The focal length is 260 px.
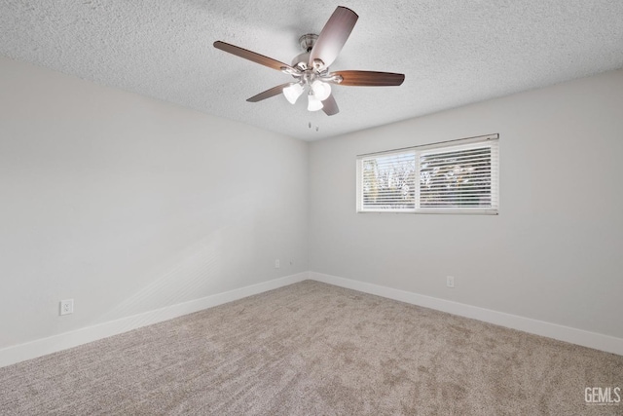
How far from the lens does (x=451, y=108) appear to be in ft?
9.90

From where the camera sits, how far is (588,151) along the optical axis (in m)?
2.28

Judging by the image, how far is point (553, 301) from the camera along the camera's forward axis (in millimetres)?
2428

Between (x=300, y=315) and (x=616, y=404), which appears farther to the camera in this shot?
(x=300, y=315)

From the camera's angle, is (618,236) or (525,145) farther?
(525,145)

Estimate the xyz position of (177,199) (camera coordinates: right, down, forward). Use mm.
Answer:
(-1498, -98, 2947)

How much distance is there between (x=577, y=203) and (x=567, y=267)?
58cm

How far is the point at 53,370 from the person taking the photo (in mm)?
1923

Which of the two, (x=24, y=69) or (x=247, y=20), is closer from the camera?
(x=247, y=20)

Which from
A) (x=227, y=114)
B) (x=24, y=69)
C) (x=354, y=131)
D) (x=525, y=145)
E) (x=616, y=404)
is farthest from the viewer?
(x=354, y=131)

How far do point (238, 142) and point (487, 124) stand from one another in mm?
2943

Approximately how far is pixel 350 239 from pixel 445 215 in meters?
1.37

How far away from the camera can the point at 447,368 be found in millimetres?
1937

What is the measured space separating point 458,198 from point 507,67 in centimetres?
135

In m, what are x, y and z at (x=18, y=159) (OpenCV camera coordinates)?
(-2.29, -0.38, 2.06)

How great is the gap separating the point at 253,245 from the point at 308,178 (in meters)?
1.53

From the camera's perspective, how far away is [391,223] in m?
3.54

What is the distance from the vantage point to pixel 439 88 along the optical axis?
8.20 ft

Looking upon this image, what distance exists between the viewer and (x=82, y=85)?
7.70 ft

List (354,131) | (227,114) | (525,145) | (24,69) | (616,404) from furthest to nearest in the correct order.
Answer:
(354,131) > (227,114) > (525,145) > (24,69) > (616,404)

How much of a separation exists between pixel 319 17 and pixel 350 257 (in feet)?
10.1

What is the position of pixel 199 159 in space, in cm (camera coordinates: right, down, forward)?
(-134, -58, 313)

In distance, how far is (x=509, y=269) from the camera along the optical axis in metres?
2.66
